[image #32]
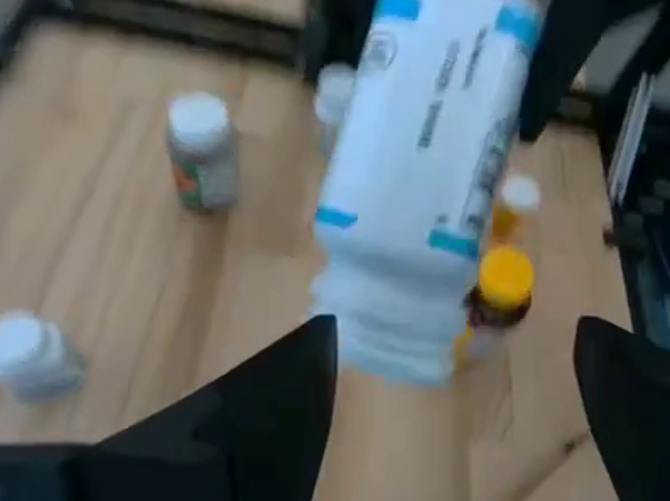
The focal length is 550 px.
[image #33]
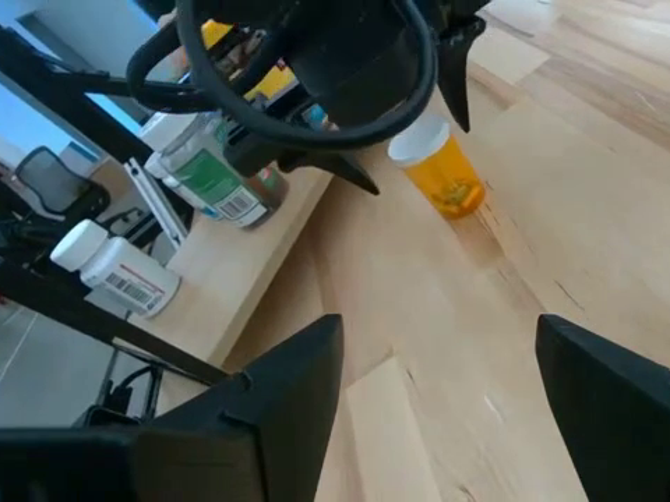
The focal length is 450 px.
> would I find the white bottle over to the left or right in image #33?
left
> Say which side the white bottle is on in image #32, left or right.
left
